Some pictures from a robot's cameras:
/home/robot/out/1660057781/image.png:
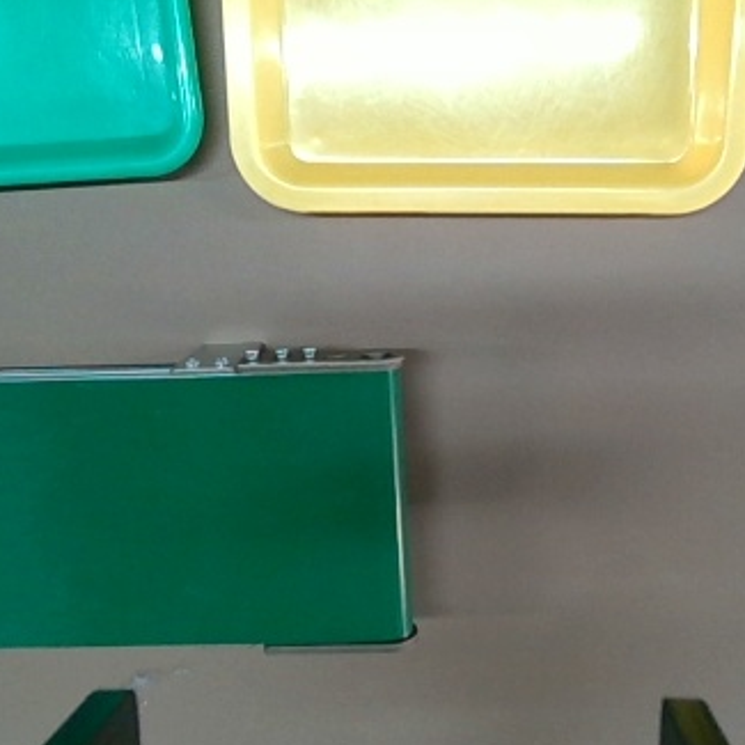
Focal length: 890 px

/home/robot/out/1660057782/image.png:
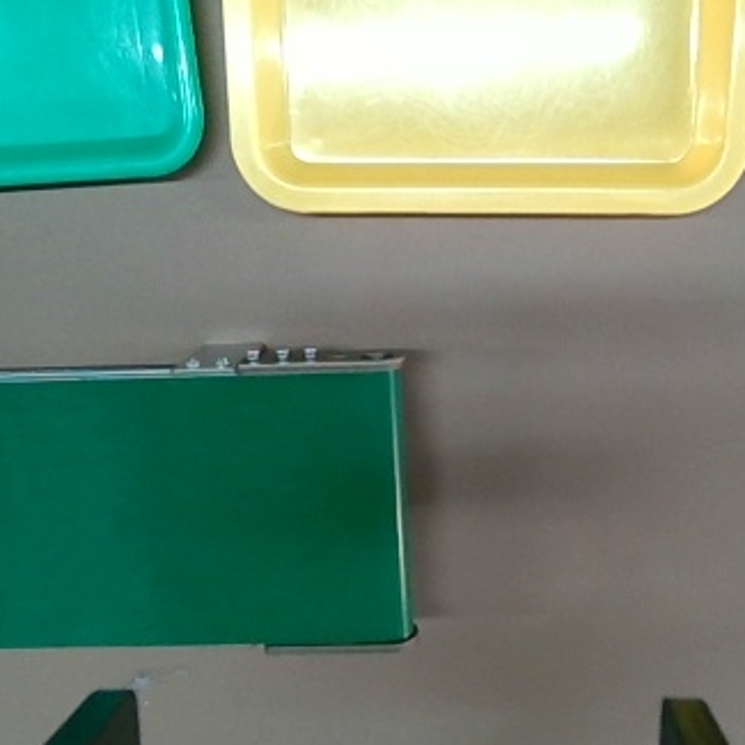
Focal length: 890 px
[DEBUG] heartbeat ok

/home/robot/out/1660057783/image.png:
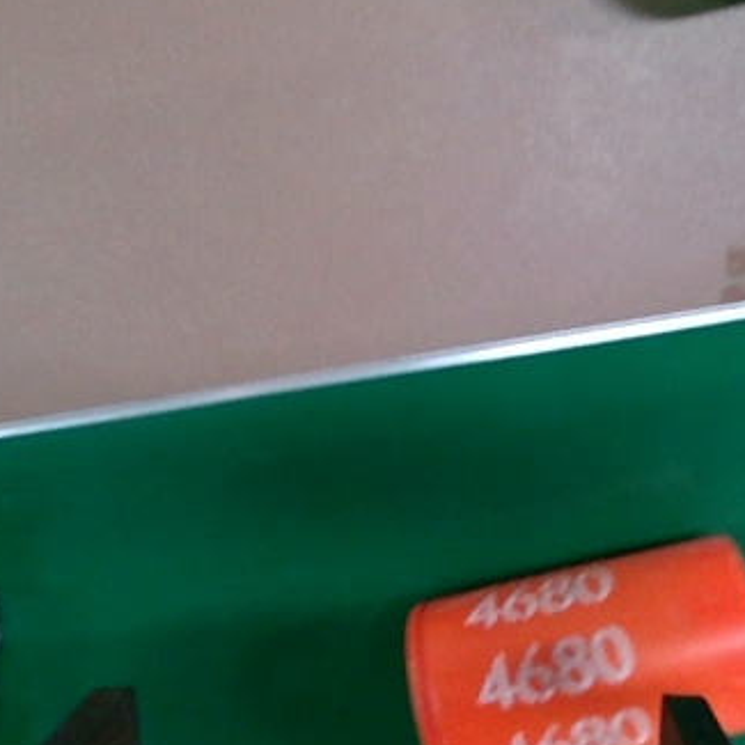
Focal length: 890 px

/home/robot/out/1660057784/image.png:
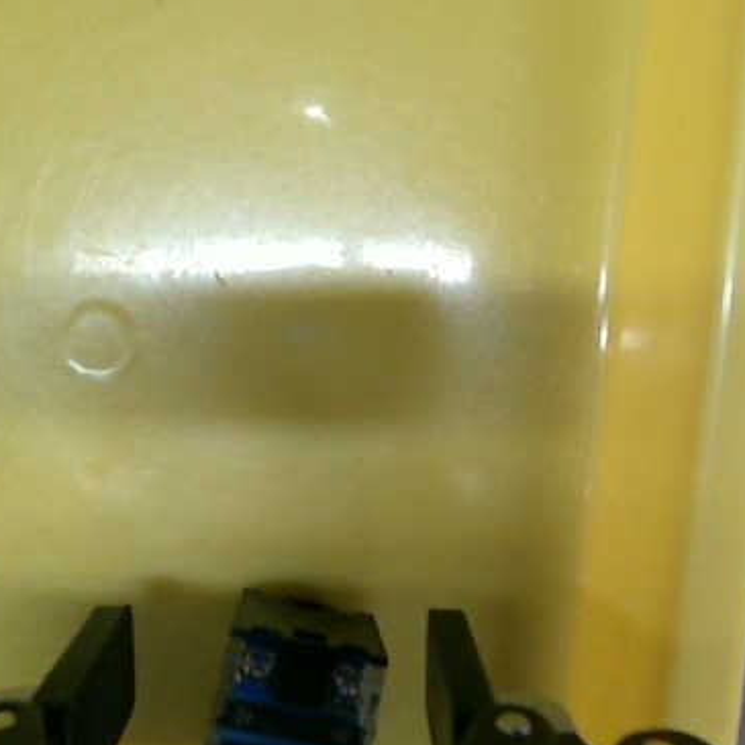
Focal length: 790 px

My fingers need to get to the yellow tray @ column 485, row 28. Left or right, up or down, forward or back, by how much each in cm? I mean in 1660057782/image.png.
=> right by 2.3 cm; up by 21.5 cm; forward by 32.3 cm
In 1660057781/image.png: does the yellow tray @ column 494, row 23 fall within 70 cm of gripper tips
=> yep
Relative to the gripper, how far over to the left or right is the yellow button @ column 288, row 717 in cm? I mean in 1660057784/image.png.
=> right by 0.2 cm
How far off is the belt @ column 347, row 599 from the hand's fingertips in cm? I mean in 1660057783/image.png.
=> ~7.8 cm
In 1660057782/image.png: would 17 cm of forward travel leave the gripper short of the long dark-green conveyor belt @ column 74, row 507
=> yep
